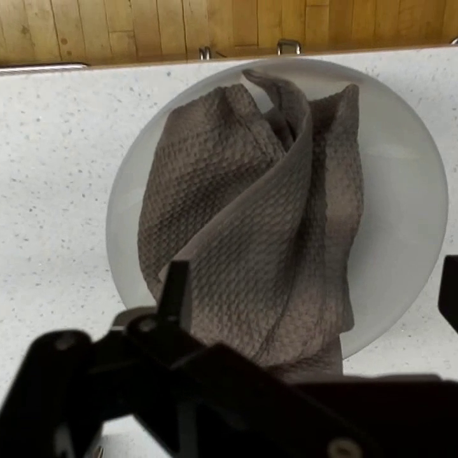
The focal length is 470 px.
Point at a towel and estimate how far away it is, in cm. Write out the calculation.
Location: (226, 164)
Edges: (140, 215), (355, 233)
Apparent size = √((355 − 140)² + (233 − 215)²) = 216 px
Actual size ≈ 12.0 cm
Depth = focal length × actual size ÷ apparent size = 470 × 12.0 ÷ 216 = 26.1 cm
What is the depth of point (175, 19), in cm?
102.9
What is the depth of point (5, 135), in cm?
31.0
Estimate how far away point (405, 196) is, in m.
0.298
